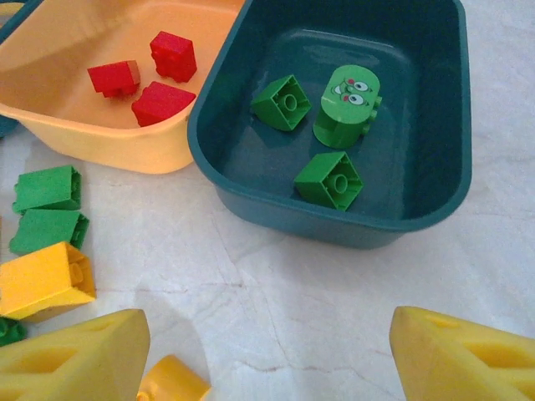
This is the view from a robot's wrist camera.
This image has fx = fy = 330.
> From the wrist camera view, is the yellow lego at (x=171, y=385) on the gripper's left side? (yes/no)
yes
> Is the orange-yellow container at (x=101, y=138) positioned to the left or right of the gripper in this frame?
left
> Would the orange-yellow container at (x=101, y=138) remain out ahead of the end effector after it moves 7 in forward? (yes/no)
no
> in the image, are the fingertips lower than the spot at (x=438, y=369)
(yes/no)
no
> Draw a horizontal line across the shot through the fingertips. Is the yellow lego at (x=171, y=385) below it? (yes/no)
yes
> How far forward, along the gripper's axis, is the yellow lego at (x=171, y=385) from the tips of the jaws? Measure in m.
0.045
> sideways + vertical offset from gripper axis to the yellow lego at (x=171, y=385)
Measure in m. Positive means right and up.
[-0.051, -0.093]
